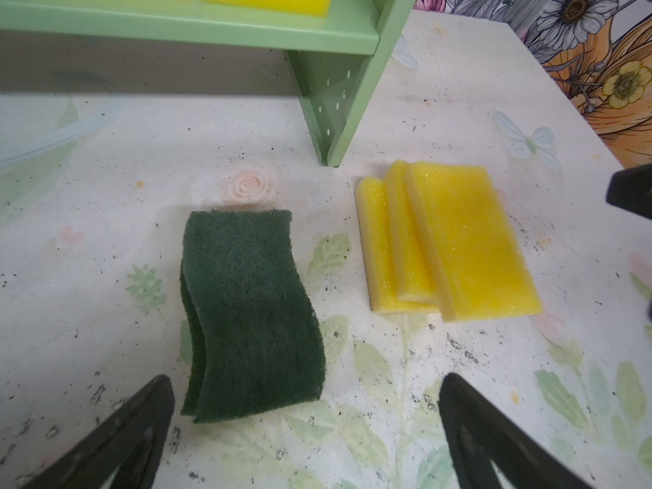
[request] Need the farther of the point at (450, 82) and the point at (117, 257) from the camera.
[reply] the point at (450, 82)
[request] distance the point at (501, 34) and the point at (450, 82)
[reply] 24.6 centimeters
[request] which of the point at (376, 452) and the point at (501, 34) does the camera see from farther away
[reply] the point at (501, 34)
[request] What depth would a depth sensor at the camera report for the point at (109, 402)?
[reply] 15.9 centimeters
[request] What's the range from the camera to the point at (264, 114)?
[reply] 28.4 centimeters
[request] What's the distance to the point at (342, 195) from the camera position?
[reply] 27.1 centimeters
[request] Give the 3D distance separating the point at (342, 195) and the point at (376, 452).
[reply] 19.4 centimeters
